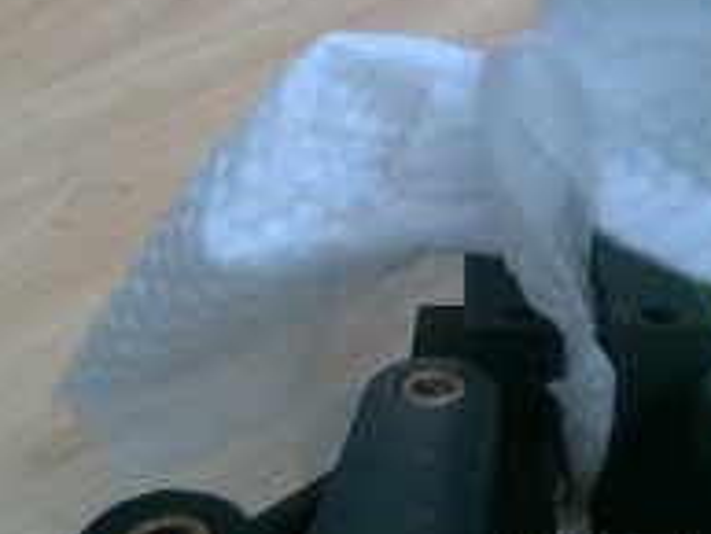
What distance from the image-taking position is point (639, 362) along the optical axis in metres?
0.07

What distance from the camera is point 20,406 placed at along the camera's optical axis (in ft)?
0.62

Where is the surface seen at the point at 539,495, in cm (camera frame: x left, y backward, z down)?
(-1.9, -8.1, 2.4)

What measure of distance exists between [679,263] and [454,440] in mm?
34

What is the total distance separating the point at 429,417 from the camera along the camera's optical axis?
0.228 feet

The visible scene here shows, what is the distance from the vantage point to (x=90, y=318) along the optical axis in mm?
199

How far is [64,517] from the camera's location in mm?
174

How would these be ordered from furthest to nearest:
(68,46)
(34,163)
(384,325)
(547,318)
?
(68,46) > (34,163) > (384,325) > (547,318)

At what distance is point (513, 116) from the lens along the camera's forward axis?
8.3cm

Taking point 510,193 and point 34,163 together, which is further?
point 34,163

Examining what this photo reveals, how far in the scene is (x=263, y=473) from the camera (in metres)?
0.17

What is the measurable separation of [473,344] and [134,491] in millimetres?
116

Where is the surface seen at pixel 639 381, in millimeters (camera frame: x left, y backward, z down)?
(-28, -75, 11)

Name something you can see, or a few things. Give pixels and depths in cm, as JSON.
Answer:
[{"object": "crumpled white wipe", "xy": [436, 163], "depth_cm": 8.9}]

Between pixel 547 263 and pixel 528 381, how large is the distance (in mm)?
12

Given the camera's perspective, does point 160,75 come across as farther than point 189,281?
Yes

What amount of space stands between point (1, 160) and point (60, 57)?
0.04 metres

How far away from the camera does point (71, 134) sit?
0.23m
